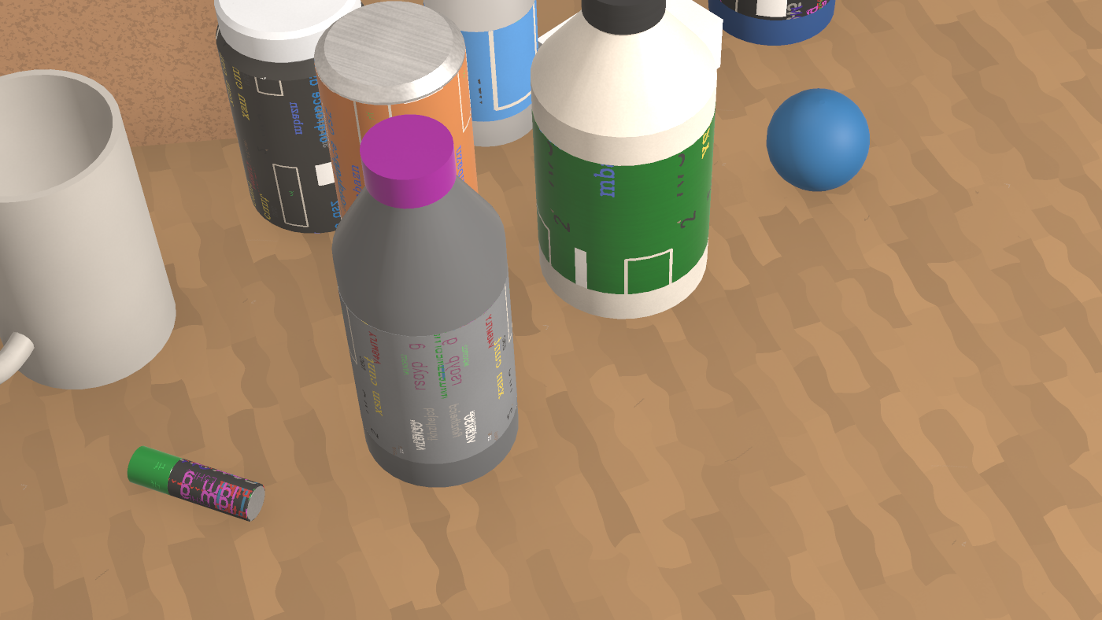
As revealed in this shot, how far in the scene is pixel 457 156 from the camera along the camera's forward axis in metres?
0.643

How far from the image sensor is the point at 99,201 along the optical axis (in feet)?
2.090

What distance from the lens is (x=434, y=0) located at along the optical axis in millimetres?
727

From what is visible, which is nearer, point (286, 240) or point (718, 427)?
point (718, 427)

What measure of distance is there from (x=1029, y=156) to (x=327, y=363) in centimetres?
31.2

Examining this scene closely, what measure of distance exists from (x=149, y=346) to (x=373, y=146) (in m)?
0.178

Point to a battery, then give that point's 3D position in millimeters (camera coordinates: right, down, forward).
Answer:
[196,483], at (-129, 63, 650)

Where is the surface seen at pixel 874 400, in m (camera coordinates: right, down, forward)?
(0.124, 0.035, 0.682)

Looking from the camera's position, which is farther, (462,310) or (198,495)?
(198,495)

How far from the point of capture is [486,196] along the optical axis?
0.760 m

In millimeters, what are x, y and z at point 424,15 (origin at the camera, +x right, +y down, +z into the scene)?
(-45, -104, 631)

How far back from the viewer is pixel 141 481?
65.8cm

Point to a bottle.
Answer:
(427, 310)

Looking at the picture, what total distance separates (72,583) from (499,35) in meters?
0.275

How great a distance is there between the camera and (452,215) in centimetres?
58.0

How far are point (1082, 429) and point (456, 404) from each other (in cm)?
23.7

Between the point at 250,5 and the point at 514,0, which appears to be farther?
the point at 514,0

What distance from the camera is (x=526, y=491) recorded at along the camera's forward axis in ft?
2.164

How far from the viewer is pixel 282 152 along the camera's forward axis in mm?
706
